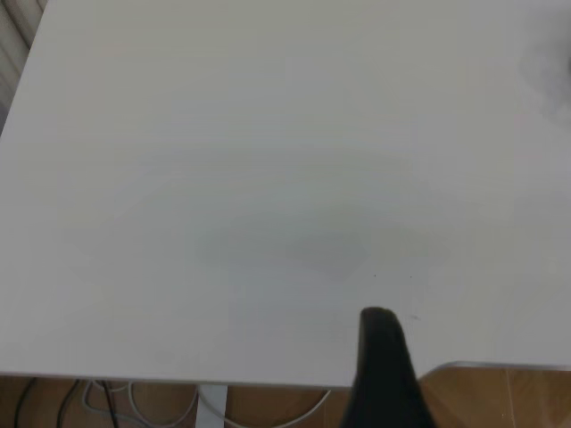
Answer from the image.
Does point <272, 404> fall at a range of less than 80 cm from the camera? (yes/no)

no

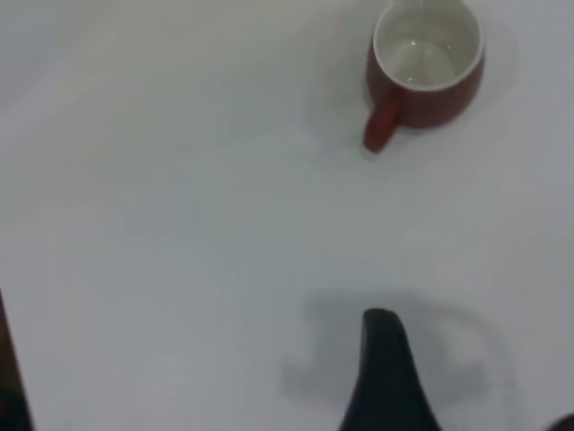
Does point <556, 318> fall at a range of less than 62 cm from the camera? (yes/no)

yes

